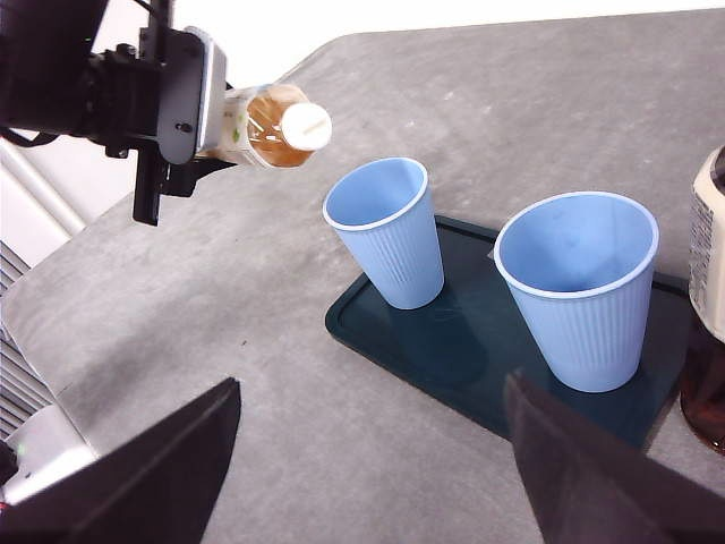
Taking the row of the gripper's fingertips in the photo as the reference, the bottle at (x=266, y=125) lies above it.
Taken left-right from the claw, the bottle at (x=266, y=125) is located 6.1 cm to the left.
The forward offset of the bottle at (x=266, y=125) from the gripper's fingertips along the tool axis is 20.4 cm.
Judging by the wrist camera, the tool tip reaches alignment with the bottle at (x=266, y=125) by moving up.
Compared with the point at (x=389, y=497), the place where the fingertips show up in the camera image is higher.
